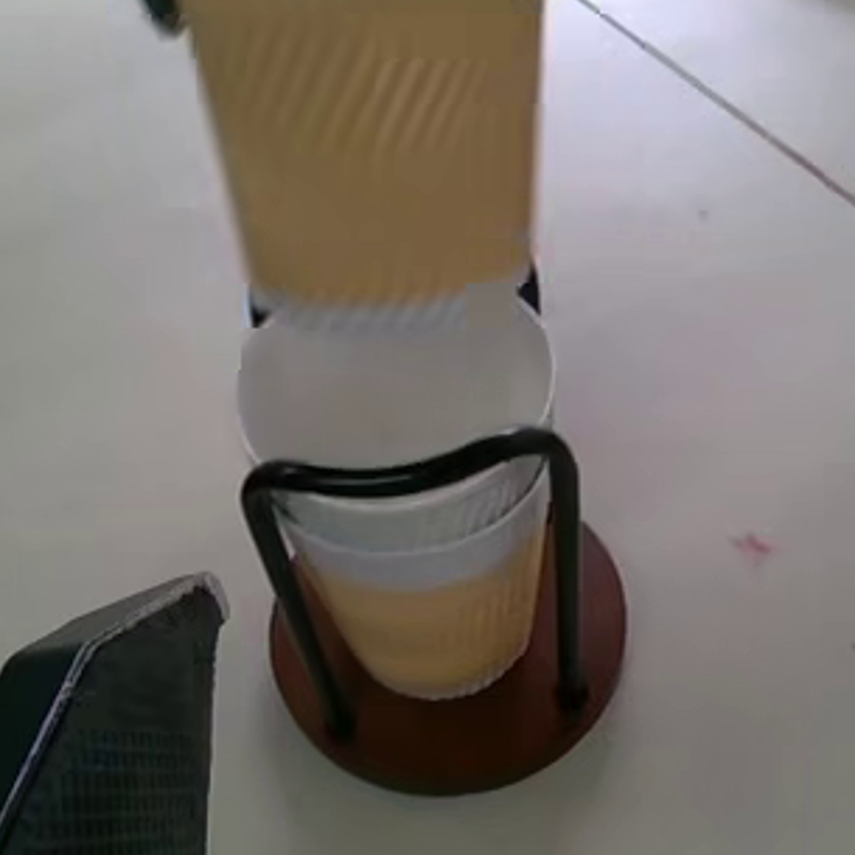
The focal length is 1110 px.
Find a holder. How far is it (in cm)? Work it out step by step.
Pixel: (475, 744)
Opposite edges: (272, 646), (619, 579)
Apparent size = sqrt((619 - 272)^2 + (646 - 579)^2) = 353 px
Real size ≈ 10.0 cm
Distance = focal length * real size / apparent size = 1110 * 10.0 / 353 = 31.4 cm
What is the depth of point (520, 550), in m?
0.241
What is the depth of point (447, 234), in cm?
17.8
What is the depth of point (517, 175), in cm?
17.7
